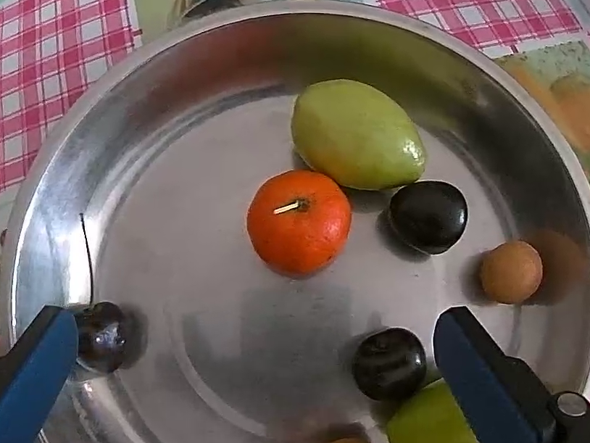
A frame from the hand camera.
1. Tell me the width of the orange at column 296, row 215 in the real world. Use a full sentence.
A gripper closing on the orange at column 296, row 215 needs an opening of about 3.7 centimeters.
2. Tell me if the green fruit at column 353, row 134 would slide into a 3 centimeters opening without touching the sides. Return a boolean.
false
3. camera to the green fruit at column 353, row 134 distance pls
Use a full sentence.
The distance between the camera and the green fruit at column 353, row 134 comes out to 15.2 centimeters.
